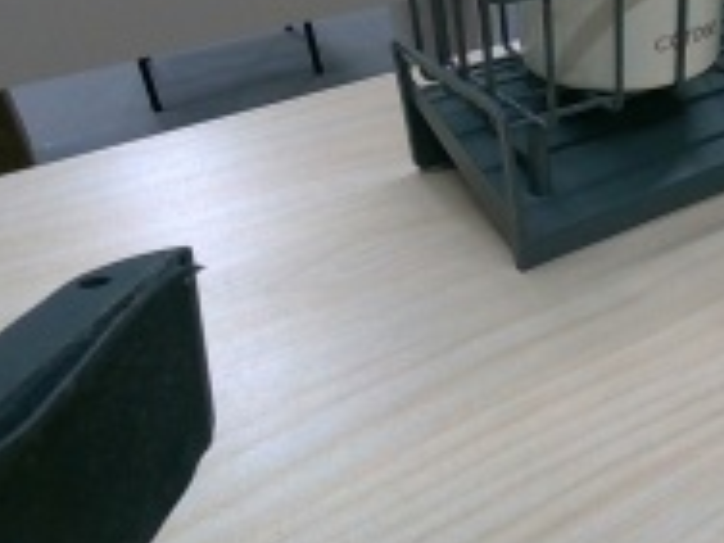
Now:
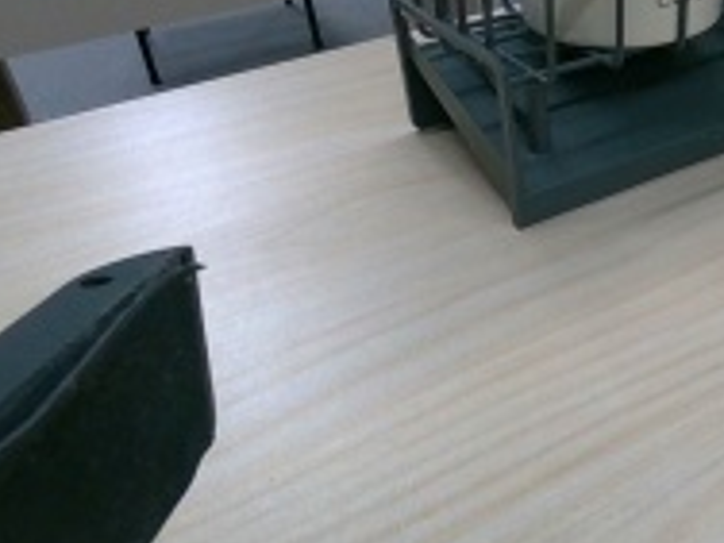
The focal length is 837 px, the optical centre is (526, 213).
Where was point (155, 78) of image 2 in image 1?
[157, 106]
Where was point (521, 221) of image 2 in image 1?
[524, 263]
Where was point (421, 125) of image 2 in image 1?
[423, 164]
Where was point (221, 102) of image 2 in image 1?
[226, 141]
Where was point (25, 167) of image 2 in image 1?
[30, 210]
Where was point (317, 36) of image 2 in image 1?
[318, 62]
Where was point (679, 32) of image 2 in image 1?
[678, 75]
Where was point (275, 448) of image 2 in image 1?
[281, 499]
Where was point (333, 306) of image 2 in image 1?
[337, 351]
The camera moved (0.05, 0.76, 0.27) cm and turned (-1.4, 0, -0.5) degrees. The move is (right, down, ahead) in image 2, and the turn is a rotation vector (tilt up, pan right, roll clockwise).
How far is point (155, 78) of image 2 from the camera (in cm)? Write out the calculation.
In image 1: (157, 106)
Lens distortion: small
Without the rotation = (157, 106) rotated by (1.4, 0, 0.5) degrees = (157, 82)
Shift in y = 82 - 78 = 4 px, too small to triangulate
Depth: about 209.2 cm
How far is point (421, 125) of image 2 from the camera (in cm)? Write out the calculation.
In image 1: (423, 164)
Lens distortion: small
Without the rotation = (423, 164) rotated by (1.4, 0, 0.5) degrees = (423, 143)
Shift in y = 143 - 125 = 18 px
Pixels from centre = 143 - 213 = -70 px
Depth = (focal length * move down - pixels from centre * move ahead) / shift = (837 * 0.76 - (-70) * 0.27) / 18 = (636.12 - (-18.9)) / 18 = 655.02 / 18 = 36.4 cm
